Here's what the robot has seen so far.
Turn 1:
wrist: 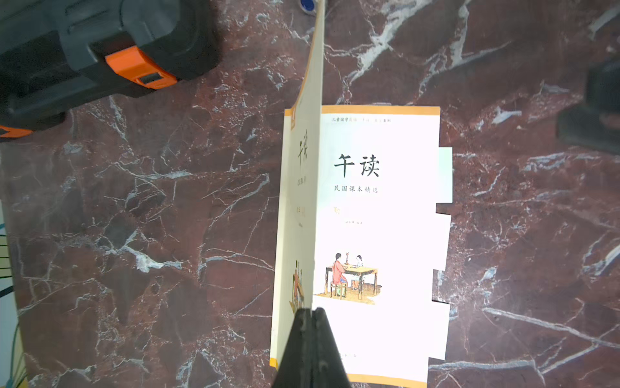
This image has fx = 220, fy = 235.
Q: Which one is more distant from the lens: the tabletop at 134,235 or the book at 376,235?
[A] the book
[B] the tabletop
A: [B]
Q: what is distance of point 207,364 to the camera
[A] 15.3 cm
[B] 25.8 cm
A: [B]
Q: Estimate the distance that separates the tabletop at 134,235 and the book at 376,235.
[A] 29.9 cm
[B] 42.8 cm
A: [A]
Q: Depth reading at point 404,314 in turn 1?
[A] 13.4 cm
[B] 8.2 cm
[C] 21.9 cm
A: [C]
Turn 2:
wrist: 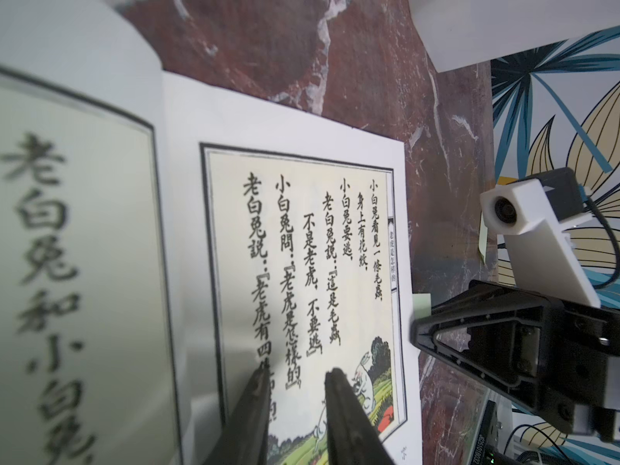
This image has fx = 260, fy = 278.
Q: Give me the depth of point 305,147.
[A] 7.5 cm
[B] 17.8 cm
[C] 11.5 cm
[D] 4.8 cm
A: [C]
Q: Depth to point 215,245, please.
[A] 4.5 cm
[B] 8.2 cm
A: [B]
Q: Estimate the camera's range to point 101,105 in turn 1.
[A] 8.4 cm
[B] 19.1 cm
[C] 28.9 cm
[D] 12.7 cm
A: [C]
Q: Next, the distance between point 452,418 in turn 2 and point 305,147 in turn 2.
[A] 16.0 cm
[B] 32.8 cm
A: [B]
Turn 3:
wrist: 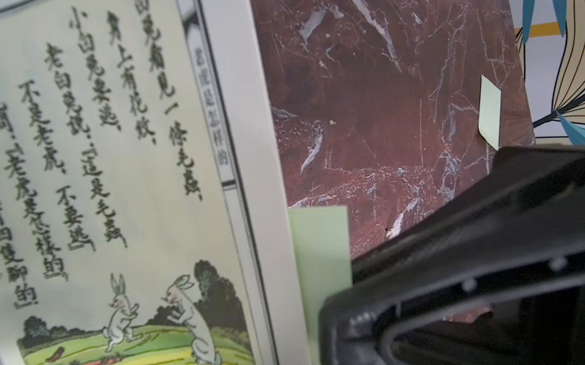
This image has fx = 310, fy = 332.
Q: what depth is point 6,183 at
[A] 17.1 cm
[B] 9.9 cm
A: [B]
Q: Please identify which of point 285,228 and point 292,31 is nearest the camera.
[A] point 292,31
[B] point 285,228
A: [B]
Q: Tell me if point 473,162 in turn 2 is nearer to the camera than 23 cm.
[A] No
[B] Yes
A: [A]
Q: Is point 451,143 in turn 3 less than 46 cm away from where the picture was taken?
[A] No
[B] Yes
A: [B]
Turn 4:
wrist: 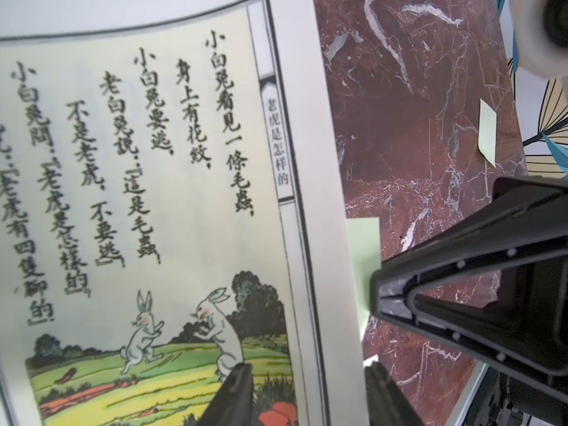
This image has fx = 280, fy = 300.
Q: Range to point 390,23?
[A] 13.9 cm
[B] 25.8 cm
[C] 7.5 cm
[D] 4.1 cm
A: [B]
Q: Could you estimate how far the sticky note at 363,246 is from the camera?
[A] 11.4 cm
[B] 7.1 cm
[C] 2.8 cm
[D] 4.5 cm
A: [A]
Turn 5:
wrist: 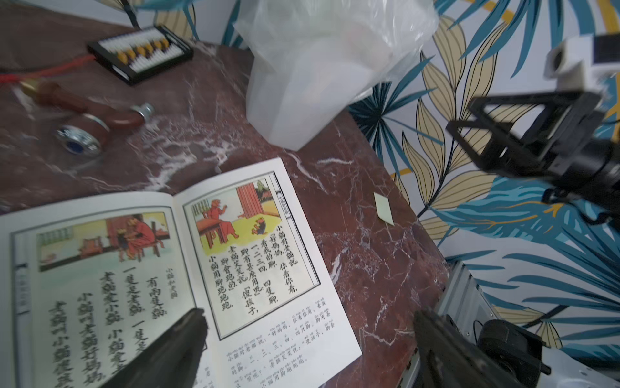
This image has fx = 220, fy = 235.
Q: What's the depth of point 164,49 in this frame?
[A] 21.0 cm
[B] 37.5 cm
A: [B]
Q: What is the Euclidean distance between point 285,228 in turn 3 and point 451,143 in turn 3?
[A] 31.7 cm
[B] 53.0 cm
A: [A]
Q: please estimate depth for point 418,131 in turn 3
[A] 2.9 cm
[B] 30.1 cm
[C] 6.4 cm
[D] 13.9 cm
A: [B]
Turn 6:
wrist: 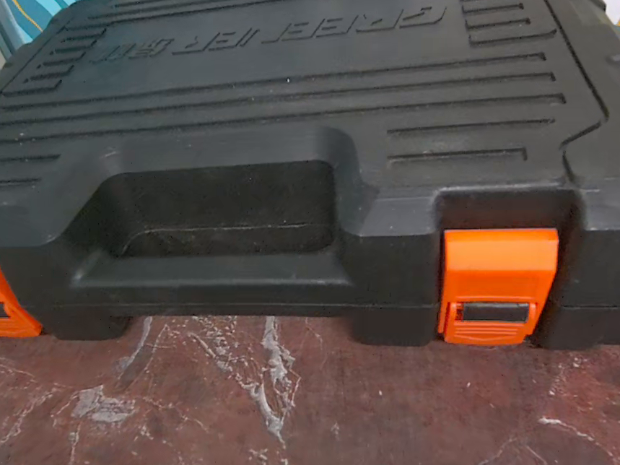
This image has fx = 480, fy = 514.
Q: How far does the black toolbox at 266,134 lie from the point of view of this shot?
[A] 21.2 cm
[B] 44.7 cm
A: [A]
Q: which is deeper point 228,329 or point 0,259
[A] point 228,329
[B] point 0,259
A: [A]
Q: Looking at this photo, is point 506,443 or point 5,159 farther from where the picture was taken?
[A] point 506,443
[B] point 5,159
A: [B]
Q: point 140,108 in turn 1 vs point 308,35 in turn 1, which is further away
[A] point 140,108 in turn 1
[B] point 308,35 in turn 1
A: [A]
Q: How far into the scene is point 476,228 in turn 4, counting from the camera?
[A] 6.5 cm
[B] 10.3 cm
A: [B]
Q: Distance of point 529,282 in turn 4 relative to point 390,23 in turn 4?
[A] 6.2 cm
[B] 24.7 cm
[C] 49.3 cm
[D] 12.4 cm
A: [B]
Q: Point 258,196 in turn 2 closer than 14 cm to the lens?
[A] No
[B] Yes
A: [B]
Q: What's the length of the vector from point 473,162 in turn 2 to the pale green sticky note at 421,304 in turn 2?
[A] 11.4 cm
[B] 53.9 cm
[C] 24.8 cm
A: [C]
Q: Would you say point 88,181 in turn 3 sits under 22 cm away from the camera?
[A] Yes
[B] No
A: [A]
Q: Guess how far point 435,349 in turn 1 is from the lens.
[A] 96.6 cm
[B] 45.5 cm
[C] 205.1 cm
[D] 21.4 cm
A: [D]
